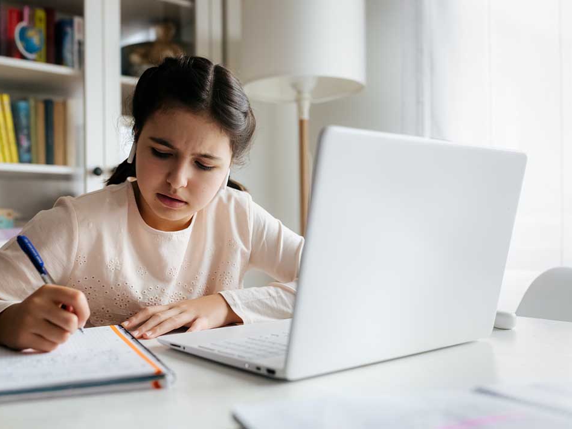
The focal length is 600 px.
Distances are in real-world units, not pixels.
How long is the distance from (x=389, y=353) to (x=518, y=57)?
5.38 feet

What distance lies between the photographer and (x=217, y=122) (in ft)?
3.54

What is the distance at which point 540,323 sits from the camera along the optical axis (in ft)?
3.10

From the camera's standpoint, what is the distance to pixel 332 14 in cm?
214

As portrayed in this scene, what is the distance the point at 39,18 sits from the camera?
88.6 inches

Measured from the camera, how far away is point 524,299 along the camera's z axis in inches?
47.8

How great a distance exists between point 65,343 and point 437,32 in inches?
74.9

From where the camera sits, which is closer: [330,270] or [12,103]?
[330,270]

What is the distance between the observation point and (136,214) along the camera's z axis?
1.15 meters

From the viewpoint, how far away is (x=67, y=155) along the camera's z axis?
2291mm

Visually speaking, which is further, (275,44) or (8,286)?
(275,44)

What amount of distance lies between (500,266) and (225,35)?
7.15 feet

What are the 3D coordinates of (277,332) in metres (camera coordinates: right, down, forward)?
(-0.01, 0.16, 0.79)

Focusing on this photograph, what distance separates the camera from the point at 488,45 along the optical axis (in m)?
2.07

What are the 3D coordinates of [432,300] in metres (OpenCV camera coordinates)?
(0.16, 0.09, 0.66)

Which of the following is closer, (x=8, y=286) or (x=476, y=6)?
(x=8, y=286)

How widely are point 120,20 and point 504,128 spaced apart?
1529 mm

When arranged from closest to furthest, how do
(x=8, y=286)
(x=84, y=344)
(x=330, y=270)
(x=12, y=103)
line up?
1. (x=330, y=270)
2. (x=84, y=344)
3. (x=8, y=286)
4. (x=12, y=103)

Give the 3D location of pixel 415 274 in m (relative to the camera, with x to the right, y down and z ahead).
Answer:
(0.13, 0.06, 0.62)

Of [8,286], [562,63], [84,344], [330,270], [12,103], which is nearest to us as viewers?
[330,270]

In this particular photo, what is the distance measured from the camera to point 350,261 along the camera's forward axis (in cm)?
55

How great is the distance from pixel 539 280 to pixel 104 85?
1.78m

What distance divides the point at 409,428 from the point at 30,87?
87.2 inches
